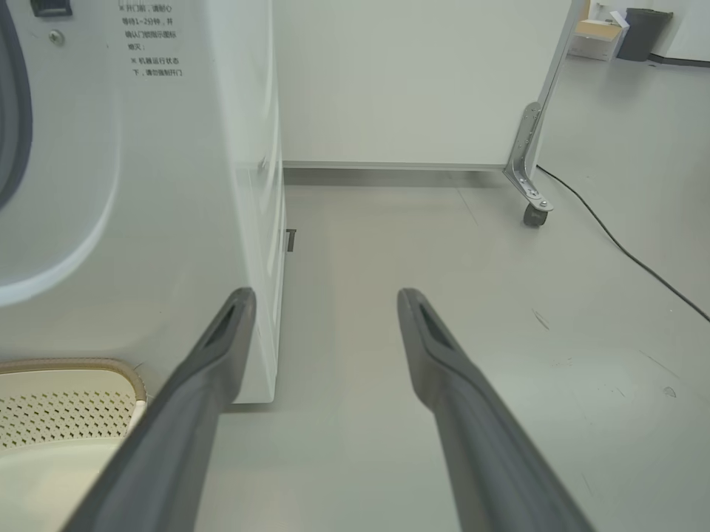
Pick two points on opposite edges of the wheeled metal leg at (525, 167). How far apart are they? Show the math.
Actual size ≈ 23.9 cm
Endpoints: (520, 121), (532, 226)
Size in pixels = √((532 − 520)² + (226 − 121)²) = 106 px
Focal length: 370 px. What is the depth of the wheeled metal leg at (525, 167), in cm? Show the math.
Distance from the camera = focal length × actual size ÷ size in pixels = 370 × 23.9 ÷ 106 = 83.4 cm
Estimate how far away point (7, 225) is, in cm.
27.9
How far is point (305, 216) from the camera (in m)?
0.796
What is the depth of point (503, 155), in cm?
85.0
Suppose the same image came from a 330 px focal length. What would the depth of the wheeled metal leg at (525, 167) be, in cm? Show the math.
Distance from the camera = focal length × actual size ÷ size in pixels = 330 × 23.9 ÷ 106 = 74.4 cm
